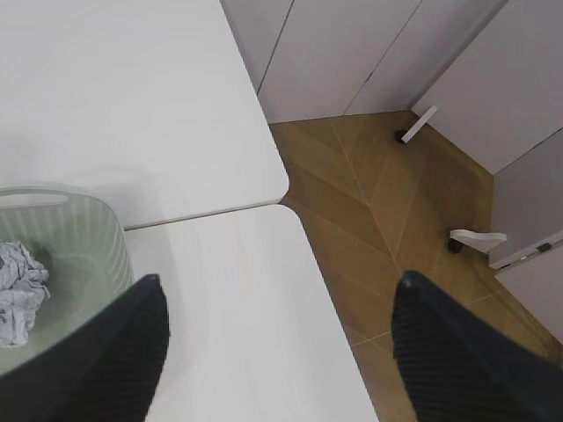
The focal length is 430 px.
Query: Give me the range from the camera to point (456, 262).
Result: Approximately 143.9 centimetres.
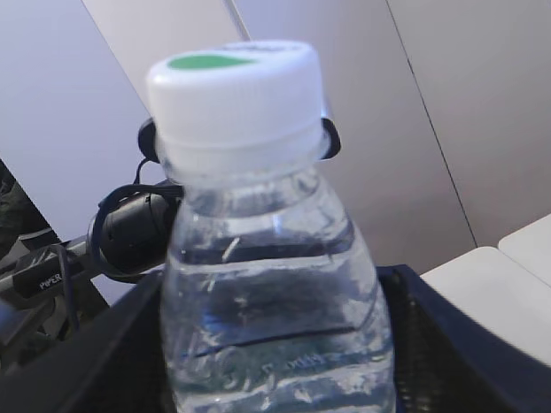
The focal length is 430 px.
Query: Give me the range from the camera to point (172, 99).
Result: Approximately 9.4 centimetres.
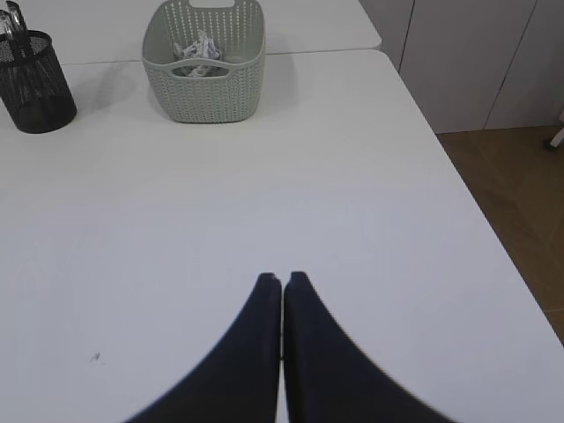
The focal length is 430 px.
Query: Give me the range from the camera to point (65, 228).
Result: Approximately 45.0 centimetres.
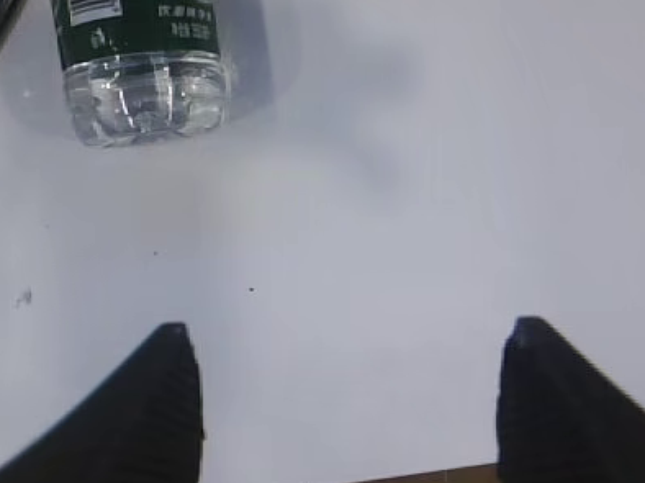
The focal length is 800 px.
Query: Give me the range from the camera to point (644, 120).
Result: Approximately 34.3 centimetres.
